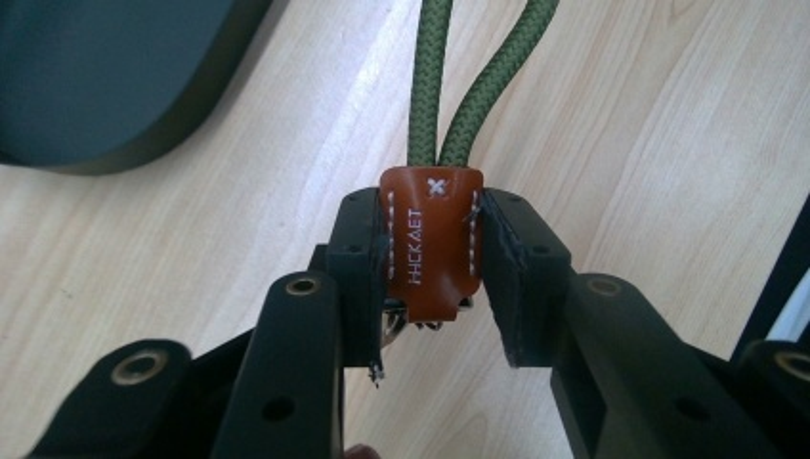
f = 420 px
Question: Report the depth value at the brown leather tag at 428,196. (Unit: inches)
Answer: The depth is 3.5 in.

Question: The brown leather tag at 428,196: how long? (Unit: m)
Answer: I'd guess 0.034 m.

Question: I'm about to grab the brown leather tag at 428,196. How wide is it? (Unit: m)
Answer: That'd be about 0.021 m.

